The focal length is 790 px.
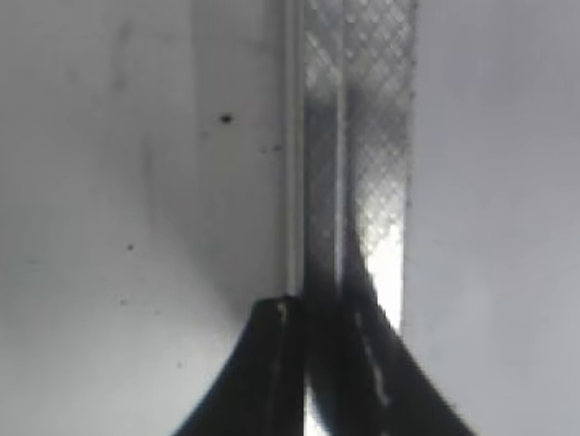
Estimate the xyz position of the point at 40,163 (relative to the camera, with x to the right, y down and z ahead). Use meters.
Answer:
(-0.034, -0.007, 0.107)

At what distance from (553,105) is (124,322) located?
7.0 centimetres

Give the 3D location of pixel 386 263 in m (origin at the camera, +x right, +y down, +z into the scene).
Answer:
(0.014, 0.006, 0.114)

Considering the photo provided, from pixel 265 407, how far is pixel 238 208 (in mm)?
31

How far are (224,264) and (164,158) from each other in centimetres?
1.8

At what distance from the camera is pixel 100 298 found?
0.381ft

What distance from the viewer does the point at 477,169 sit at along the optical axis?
114mm

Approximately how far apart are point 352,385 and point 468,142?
38mm

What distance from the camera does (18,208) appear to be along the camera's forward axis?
10.9 cm

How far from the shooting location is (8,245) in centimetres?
11.1

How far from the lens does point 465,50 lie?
4.16 inches

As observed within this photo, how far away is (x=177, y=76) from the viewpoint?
10.3 centimetres

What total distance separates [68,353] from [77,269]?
0.044 feet

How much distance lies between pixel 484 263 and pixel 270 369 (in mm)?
42

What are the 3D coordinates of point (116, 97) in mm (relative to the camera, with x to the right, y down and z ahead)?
(-23, -16, 104)

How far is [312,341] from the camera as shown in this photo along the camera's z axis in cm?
11.6

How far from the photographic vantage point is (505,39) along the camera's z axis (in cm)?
10.6

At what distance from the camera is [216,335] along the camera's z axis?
0.395ft
